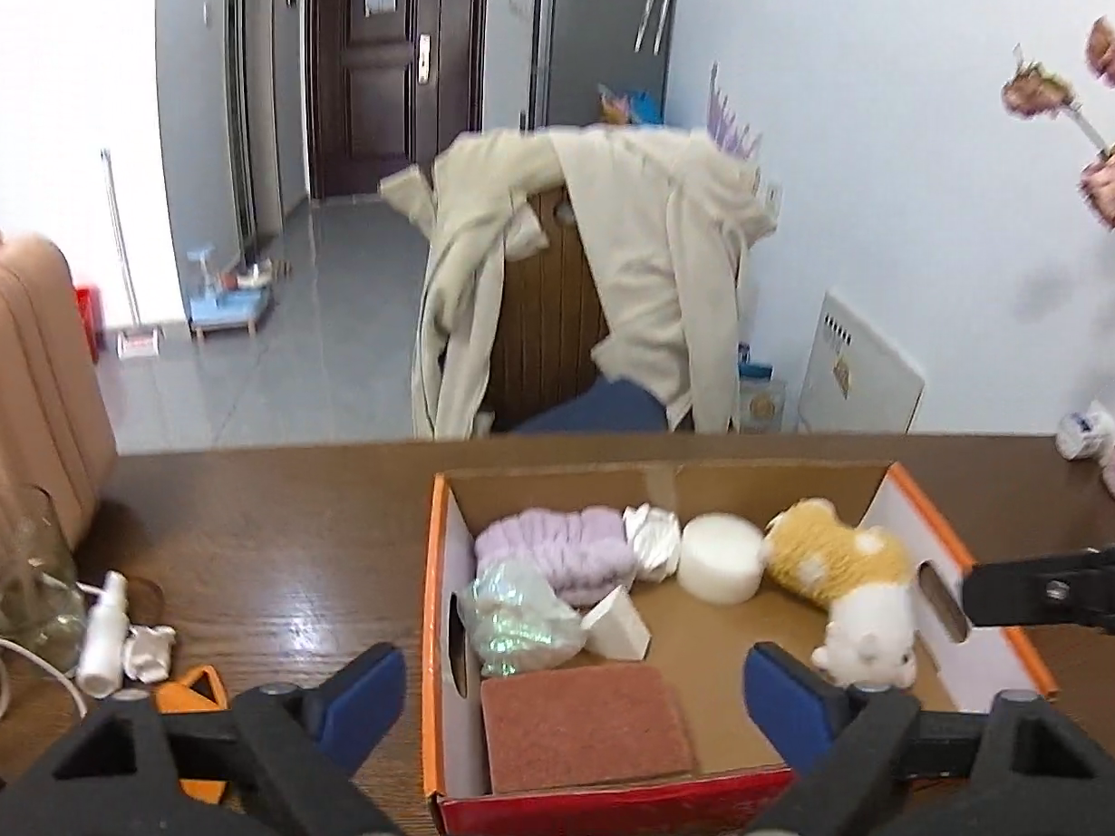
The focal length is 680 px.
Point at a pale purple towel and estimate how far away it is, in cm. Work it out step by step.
Location: (582, 555)
Opposite edges: (477, 560), (634, 555)
Size in the image = √((634 − 477)² + (560 − 555)²) = 157 px
Actual size ≈ 9.3 cm
Distance = focal length × actual size ÷ size in the image = 680 × 9.3 ÷ 157 = 40.3 cm
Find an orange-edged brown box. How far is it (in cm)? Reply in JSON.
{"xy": [698, 645], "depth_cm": 39.4}
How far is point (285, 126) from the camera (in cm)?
328.2
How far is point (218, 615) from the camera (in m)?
0.383
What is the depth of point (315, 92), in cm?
348.4
